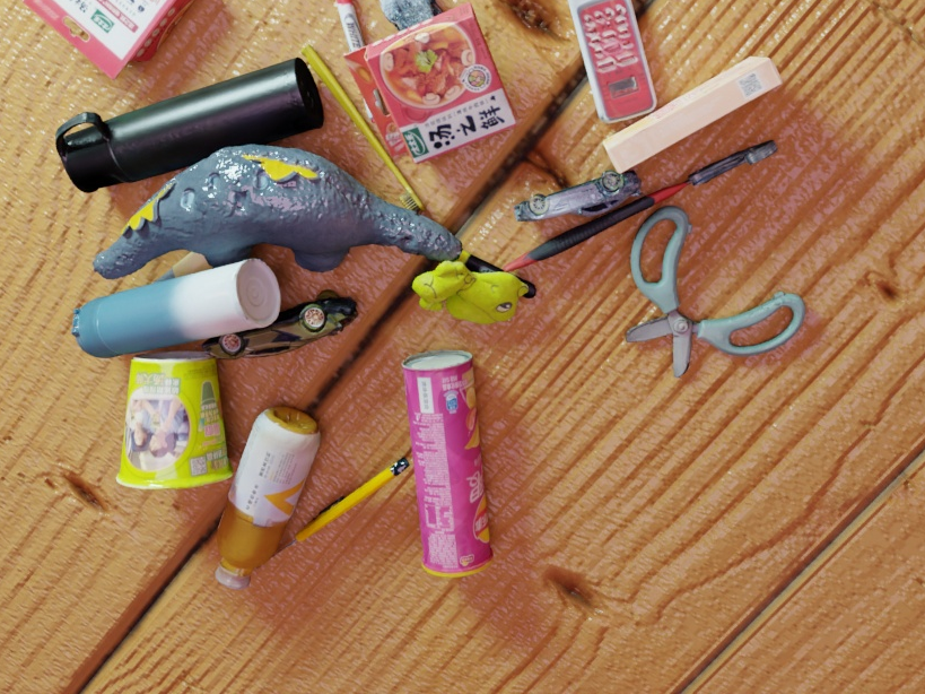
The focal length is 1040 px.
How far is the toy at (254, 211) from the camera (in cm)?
96.6
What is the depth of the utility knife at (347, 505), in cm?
104.9
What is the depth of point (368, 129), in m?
0.98
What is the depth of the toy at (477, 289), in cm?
98.7
